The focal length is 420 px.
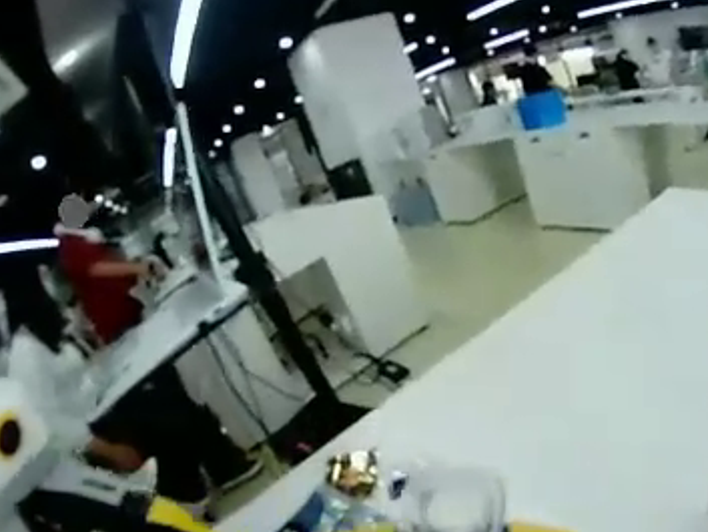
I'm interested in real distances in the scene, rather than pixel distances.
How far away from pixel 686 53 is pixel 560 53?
1.822m

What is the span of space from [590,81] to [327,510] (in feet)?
20.473

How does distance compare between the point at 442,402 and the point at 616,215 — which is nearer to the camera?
the point at 442,402

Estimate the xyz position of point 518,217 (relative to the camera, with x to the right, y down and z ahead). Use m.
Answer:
(1.375, -0.443, 3.385)

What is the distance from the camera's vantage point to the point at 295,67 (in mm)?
4719

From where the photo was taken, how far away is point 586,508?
0.239 m

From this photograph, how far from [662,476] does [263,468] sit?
5.880 feet

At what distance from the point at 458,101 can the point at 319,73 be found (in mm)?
2005

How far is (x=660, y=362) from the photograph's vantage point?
1.096ft

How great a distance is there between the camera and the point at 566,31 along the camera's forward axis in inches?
193.88

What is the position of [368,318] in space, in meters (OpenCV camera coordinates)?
(0.069, 0.256, 2.069)

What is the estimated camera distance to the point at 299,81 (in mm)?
4788

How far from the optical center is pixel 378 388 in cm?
186.5

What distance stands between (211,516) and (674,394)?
1797 mm

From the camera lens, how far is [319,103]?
4.664m

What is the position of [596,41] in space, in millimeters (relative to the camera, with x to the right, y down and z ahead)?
(3153, -3441, 4696)

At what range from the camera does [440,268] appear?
3.007 m

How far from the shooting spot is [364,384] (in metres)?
1.947

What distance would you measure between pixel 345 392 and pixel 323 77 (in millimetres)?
3669

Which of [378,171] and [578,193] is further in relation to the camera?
[378,171]

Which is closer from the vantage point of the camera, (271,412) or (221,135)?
(271,412)

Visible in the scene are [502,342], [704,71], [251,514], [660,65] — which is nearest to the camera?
[251,514]

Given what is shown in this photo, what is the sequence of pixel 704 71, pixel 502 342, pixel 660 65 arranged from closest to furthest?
pixel 502 342
pixel 704 71
pixel 660 65
